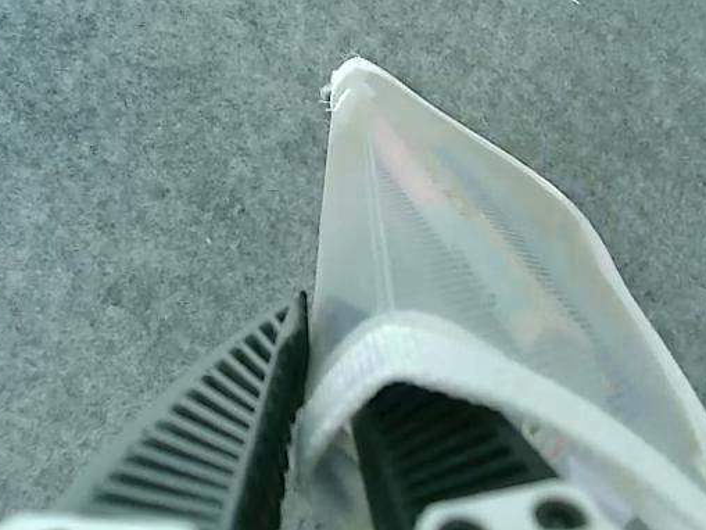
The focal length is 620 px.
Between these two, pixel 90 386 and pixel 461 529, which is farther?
pixel 90 386

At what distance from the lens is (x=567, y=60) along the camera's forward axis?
0.289 meters

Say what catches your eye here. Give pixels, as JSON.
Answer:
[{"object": "translucent pouch", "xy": [476, 257]}]

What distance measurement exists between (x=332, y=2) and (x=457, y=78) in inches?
2.55

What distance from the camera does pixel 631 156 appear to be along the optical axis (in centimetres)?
29.1

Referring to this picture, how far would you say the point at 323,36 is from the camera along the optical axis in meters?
0.273

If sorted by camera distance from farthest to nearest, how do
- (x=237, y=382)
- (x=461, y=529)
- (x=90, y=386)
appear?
(x=90, y=386) → (x=237, y=382) → (x=461, y=529)

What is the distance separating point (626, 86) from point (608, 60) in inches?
0.60

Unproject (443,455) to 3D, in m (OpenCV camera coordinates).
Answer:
(0.013, 0.028, 0.093)

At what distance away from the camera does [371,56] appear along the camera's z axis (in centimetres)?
27.6

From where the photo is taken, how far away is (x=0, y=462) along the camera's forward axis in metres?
0.249

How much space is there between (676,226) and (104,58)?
0.870 feet

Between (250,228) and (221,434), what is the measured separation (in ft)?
0.579

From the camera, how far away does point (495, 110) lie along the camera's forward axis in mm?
282

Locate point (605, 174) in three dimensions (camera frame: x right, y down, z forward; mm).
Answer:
(118, -42, 288)

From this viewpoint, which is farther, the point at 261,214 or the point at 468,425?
the point at 261,214

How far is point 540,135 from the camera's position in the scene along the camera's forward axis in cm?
28.5

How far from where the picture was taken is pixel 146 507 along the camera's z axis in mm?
83
